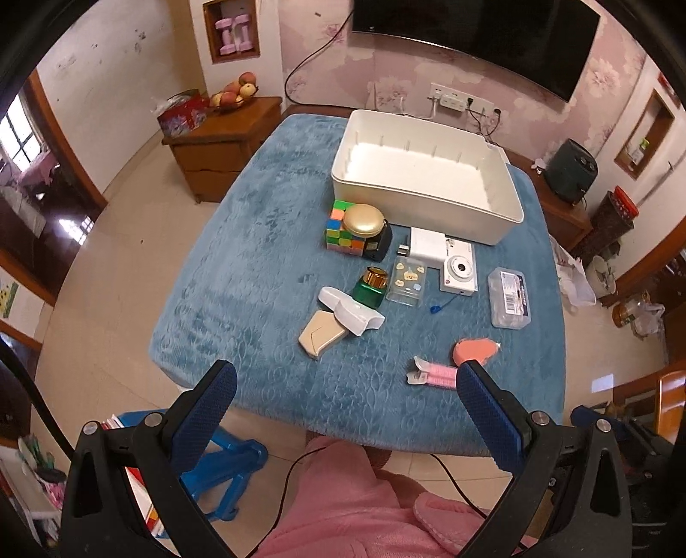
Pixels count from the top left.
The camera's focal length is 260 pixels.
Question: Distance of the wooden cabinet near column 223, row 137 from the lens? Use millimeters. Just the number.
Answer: 875

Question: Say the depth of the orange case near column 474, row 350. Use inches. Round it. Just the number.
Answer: 12

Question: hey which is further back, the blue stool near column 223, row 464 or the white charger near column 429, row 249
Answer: blue stool

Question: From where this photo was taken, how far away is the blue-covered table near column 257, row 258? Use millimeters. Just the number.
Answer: 385

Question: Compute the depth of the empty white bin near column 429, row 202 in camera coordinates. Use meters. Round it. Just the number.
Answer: 0.35

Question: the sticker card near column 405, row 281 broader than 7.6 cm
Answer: no

